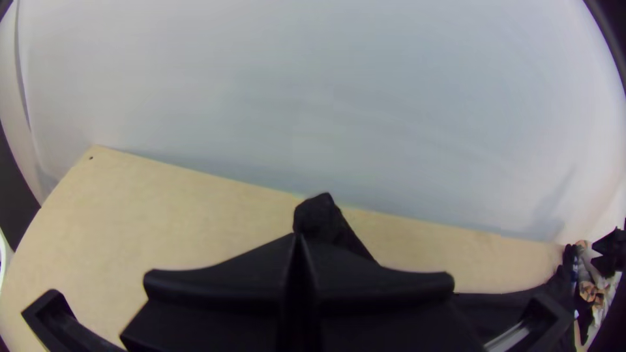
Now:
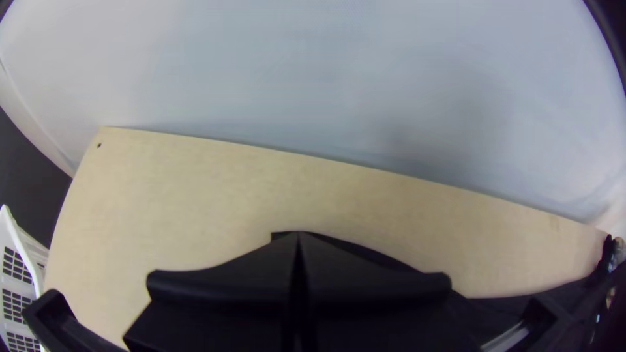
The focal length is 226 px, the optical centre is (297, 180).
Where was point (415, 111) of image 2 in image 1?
[327, 154]
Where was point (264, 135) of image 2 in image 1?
[221, 171]
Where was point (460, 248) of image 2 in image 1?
[371, 252]
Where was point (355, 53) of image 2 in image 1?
[284, 114]
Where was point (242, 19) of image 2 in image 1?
[219, 86]
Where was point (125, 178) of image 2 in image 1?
[112, 185]
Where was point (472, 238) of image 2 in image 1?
[383, 246]
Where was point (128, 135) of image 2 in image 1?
[118, 156]
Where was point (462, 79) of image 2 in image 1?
[359, 127]
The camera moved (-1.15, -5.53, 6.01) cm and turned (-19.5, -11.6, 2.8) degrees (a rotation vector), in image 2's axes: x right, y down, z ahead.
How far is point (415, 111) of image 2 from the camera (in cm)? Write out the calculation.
Same point in image 1: (327, 154)
Lens distortion: too large to triangulate
Estimated depth: about 13.9 cm
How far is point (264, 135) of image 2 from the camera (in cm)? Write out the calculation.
Same point in image 1: (221, 171)
Lens distortion: small
With the camera's turn undone = (221, 171) rotated by (19.5, 11.6, -2.8) degrees = (264, 95)
Shift in y = 95 - 135 = -40 px
Pixels from centre = 95 - 180 = -85 px
Depth = (focal length * move down - pixels from centre * move ahead) / shift = (226 * (-5.53) - (-85) * 6.01) / (-40) = (-1249.78 - (-510.85)) / (-40) = -738.93 / (-40) = 18.5 cm
